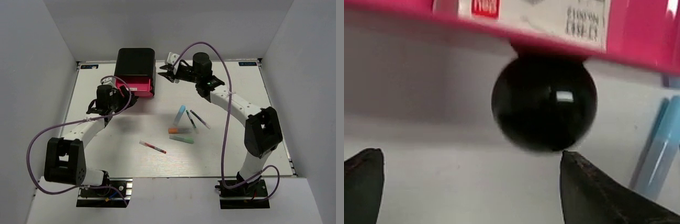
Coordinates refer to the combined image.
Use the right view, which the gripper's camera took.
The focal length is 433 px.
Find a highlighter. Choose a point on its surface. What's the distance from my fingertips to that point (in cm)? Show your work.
Where the fingertips would meet: pixel (469, 159), depth ≈ 14.9 cm
Highlighter: pixel (660, 145), depth ≈ 35.4 cm
Ahead = object depth − fingertip depth = 35.4 − 14.9 = 20.5 cm
Right of the fingertips ≈ 15.0 cm
Down from the fingertips ≈ 1.1 cm
Total distance = √(ahead² + right² + down²) = √(20.5² + 15.0² + 1.1²) = 25.4 cm
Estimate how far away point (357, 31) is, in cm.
23.8
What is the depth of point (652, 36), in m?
0.181
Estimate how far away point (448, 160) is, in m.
0.268
